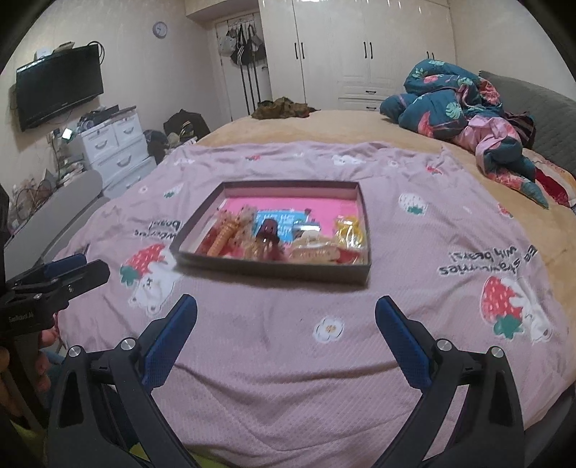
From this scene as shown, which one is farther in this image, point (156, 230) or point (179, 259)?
point (156, 230)

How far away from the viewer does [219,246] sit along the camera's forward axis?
1.121ft

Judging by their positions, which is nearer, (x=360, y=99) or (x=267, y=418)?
(x=267, y=418)

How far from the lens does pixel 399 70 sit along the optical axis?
1.770 meters

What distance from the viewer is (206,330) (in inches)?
9.50

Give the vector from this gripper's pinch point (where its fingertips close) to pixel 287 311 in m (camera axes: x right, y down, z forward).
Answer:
(0.000, 0.055, 0.128)

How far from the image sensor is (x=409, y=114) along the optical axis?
929mm

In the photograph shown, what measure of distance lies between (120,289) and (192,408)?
241mm

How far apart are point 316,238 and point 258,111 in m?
1.397

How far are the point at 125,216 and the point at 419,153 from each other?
927 mm

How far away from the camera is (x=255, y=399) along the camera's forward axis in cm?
17.1

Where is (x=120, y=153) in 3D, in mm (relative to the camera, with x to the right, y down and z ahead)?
(-1157, -576, 1136)

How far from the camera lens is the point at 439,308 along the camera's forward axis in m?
0.218

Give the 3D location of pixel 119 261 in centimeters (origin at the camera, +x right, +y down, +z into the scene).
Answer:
(-33.2, 5.0, 34.7)

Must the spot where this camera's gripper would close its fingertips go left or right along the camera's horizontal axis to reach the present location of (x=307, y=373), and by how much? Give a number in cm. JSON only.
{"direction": "right", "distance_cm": 2.0}

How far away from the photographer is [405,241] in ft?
1.054

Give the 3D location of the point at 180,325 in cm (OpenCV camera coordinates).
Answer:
(-4.8, 4.1, 8.7)

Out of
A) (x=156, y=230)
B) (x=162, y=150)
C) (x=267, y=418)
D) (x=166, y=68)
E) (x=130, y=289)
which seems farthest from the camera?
(x=166, y=68)

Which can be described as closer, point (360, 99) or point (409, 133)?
point (409, 133)

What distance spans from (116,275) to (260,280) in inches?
11.15

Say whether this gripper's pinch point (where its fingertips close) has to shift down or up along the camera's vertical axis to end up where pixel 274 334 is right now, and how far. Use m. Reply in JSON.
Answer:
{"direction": "down", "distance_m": 0.074}

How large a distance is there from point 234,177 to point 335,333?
0.465m

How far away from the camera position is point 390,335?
3.48 inches

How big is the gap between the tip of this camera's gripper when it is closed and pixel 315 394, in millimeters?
124

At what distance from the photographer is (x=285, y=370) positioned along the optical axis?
0.639 feet

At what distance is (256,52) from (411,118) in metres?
2.682

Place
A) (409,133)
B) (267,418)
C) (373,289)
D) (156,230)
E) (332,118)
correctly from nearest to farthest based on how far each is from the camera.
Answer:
(267,418), (373,289), (156,230), (409,133), (332,118)
